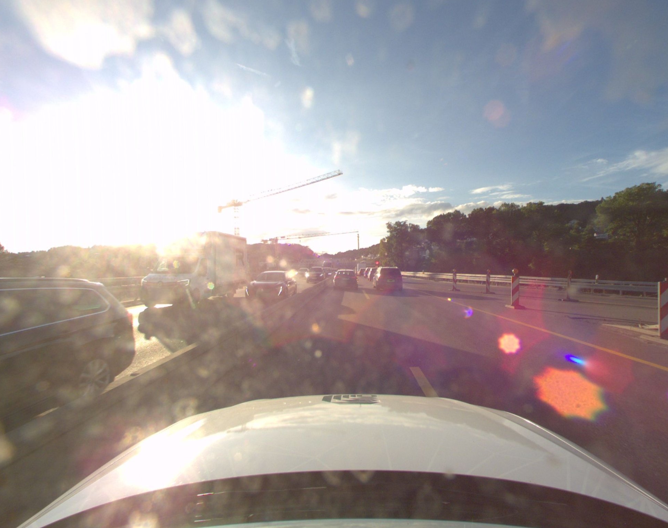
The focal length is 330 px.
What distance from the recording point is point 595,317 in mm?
9529

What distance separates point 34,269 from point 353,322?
936 inches

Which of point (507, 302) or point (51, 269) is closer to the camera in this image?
point (507, 302)

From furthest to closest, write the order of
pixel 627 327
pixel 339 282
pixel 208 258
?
pixel 339 282 → pixel 208 258 → pixel 627 327

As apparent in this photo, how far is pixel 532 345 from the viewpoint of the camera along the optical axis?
20.3 ft

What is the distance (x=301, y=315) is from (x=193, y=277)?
5855 millimetres

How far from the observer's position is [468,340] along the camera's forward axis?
6719 millimetres

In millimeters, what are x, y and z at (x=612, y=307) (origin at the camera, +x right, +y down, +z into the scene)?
(10639, 1649, 12393)

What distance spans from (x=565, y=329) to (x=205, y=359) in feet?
26.0

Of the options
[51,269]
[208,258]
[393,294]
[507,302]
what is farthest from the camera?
[51,269]

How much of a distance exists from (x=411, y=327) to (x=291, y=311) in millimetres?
4053

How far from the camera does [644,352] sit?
5.57 meters

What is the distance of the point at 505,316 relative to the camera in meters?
9.97

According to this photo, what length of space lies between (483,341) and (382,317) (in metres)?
3.83

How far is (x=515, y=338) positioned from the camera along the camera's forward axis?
22.5 feet

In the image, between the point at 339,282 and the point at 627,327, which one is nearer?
the point at 627,327

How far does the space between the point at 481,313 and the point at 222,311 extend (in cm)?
888

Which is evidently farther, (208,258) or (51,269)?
(51,269)

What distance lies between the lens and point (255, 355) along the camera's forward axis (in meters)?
6.06

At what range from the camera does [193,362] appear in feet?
13.3

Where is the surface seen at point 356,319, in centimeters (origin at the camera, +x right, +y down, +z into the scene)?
(67, 161, 983)

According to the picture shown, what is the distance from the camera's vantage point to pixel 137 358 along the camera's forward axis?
14.6 ft

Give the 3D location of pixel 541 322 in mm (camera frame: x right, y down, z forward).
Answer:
(5506, 1534, 8678)
